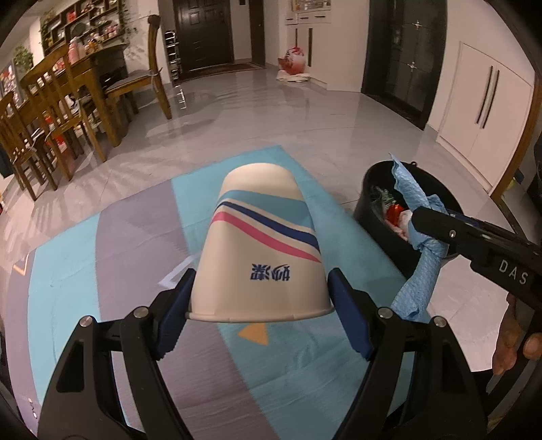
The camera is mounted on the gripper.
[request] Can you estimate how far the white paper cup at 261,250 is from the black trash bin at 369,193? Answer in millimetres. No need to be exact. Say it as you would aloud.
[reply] two hundred sixty-five millimetres
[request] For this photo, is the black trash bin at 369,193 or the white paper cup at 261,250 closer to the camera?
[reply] the white paper cup
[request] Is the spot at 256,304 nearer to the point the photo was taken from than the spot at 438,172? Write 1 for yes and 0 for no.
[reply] 1
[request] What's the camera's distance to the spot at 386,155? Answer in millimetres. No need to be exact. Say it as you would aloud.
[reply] one thousand ten millimetres
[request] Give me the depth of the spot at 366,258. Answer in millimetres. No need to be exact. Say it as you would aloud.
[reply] two hundred fifty-one millimetres
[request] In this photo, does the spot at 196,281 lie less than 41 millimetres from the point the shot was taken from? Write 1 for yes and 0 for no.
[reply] 0
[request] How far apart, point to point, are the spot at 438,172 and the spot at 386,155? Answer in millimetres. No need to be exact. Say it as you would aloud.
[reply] three hundred ninety-seven millimetres
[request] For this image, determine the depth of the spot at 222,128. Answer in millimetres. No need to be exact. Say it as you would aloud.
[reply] one thousand two hundred twenty-five millimetres
